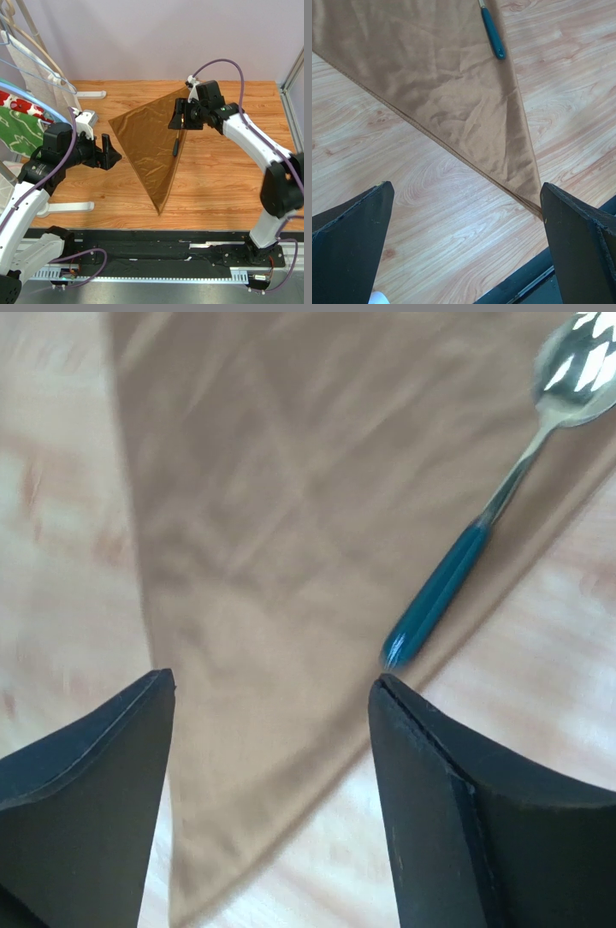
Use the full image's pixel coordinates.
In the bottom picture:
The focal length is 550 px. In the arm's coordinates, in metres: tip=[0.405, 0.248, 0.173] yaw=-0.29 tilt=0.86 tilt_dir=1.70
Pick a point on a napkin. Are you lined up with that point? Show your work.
Napkin: at (282, 530)
Going straight down, the gripper lands at: (401, 619)
Gap right in the picture ≈ -0.068 m
Gap up in the picture ≈ 0.047 m
Picture right, in the arm's axes = (cos(yaw), sin(yaw)) = (cos(-0.29), sin(-0.29)) = (0.958, -0.286)
Picture up, in the arm's axes = (-sin(yaw), cos(yaw)) = (0.286, 0.958)
Move = gap right × picture right + gap up × picture up = -0.068 × (0.958, -0.286) + 0.047 × (0.286, 0.958) = (-0.052, 0.064) m
Target = tip + move = (0.405, 0.248) + (-0.052, 0.064) = (0.353, 0.312) m
Length of the move = √((-0.052)² + 0.064²) = 0.082 m
Lined up (within 0.02 m)? 0.082 ≥ 0.02, so no
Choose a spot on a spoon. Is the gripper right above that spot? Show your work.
Spoon: at (451, 577)
Going straight down, the gripper lands at: (401, 619)
Gap right in the picture ≈ 0.024 m
Gap up in the picture ≈ 0.023 m
Picture right, in the arm's axes = (cos(yaw), sin(yaw)) = (cos(-0.29), sin(-0.29)) = (0.958, -0.286)
Picture up, in the arm's axes = (-sin(yaw), cos(yaw)) = (0.286, 0.958)
Move = gap right × picture right + gap up × picture up = 0.024 × (0.958, -0.286) + 0.023 × (0.286, 0.958) = (0.030, 0.015) m
Target = tip + move = (0.405, 0.248) + (0.030, 0.015) = (0.435, 0.263) m
Length of the move = √(0.030² + 0.015²) = 0.034 m
Lined up (within 0.02 m)? 0.034 ≥ 0.02, so no
